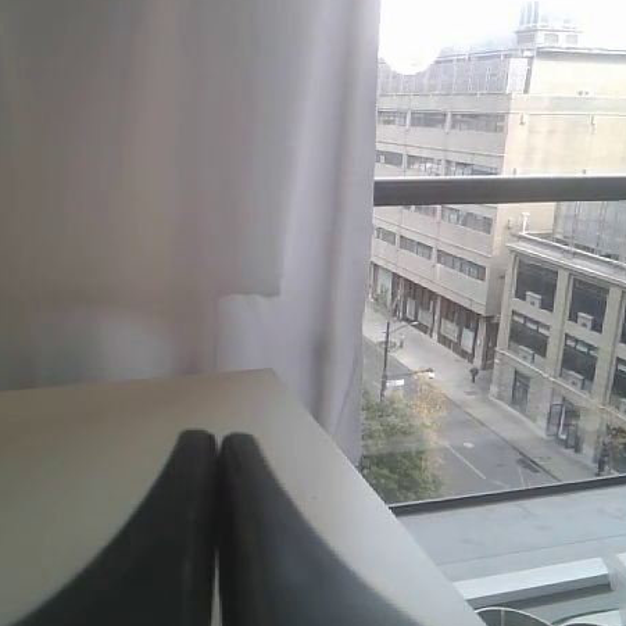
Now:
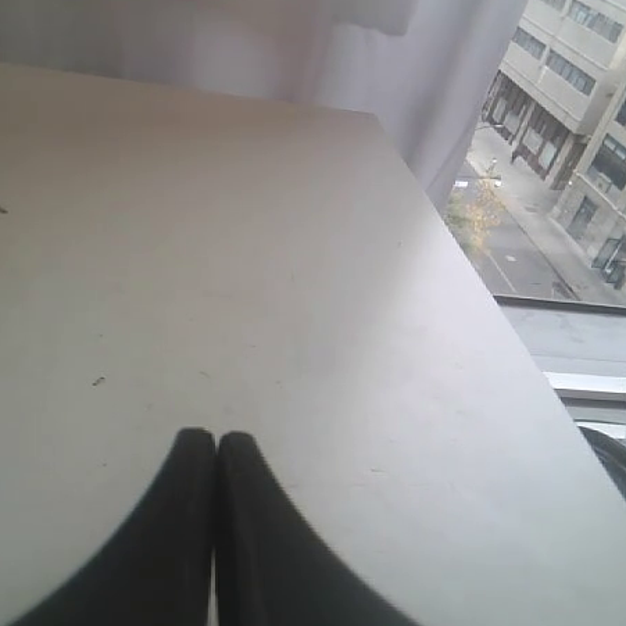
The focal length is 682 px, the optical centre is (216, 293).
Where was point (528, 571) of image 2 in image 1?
out of view
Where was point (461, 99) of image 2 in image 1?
[347, 333]
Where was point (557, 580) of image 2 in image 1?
out of view
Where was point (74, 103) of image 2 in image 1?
out of view
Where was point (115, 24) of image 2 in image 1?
[23, 339]
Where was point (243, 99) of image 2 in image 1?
[152, 377]
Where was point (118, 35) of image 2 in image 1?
[28, 348]
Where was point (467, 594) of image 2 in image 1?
out of view
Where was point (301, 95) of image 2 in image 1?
[206, 360]
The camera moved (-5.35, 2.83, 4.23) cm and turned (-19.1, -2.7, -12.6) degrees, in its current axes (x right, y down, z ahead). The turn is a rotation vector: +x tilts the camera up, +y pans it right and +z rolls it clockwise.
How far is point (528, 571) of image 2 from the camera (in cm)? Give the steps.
Same point in image 1: out of view, so can't triangulate
Estimated depth ≈ 28.5 cm
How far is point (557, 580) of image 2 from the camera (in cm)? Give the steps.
Same point in image 1: out of view, so can't triangulate
Estimated depth ≈ 28.3 cm
